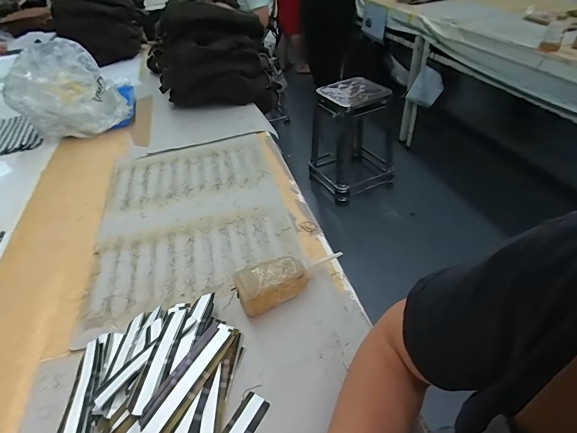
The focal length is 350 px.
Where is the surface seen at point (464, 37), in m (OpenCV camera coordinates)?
(0.713, -0.723, 1.426)

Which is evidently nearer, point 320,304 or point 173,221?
point 320,304

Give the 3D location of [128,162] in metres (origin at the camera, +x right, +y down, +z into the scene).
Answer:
(-0.392, -0.131, 0.864)

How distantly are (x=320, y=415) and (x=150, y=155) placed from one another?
724mm

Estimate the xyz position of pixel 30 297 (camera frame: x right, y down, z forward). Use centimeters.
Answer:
(-42.1, 13.3, 57.4)

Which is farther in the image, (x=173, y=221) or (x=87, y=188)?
(x=87, y=188)

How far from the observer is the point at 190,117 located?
3.440ft

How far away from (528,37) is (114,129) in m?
1.337

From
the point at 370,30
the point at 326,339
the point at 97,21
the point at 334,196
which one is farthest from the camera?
the point at 370,30

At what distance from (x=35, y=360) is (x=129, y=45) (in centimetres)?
136.0

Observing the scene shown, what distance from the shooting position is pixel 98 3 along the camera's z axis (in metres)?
1.323

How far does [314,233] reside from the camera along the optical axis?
0.630 m

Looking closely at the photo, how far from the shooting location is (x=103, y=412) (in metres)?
0.399

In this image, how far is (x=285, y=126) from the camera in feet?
7.914

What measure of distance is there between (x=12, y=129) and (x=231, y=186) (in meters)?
0.749

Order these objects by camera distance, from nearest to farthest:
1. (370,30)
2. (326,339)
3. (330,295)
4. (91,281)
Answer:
1. (326,339)
2. (330,295)
3. (91,281)
4. (370,30)

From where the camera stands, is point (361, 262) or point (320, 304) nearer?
point (320, 304)

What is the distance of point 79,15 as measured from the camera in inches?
52.16

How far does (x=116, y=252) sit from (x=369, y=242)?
1347 millimetres

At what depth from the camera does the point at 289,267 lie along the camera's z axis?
504 mm

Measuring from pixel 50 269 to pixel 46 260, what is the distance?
1.11 inches

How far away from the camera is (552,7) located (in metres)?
1.431

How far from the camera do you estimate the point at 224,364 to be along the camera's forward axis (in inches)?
17.25
